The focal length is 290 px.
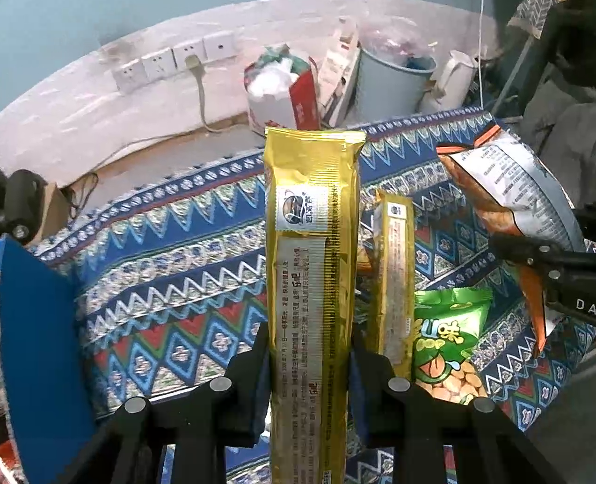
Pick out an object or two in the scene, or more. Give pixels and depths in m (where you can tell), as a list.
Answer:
- blue box (42, 338)
- gold packet (311, 315): 0.095 m

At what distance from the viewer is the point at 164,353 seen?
0.205m

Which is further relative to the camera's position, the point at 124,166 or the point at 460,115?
the point at 124,166

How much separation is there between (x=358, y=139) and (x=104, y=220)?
0.276 m

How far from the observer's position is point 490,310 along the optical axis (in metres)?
0.249

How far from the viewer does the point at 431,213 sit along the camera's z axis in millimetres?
306

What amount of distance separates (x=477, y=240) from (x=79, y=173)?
105.8 cm

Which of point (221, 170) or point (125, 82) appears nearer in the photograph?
point (221, 170)

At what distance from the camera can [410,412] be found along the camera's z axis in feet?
0.201

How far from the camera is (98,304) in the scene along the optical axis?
0.751 feet

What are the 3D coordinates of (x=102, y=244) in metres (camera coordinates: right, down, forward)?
(-0.201, 0.000, 0.246)

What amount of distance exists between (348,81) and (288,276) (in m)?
0.818

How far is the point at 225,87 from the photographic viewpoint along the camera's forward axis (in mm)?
750

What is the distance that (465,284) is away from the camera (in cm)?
26.7

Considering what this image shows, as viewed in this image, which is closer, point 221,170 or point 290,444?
point 290,444

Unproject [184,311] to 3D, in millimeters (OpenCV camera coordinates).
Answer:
(-99, 59, 230)

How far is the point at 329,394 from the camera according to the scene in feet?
0.302

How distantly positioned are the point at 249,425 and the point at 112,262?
0.792 ft
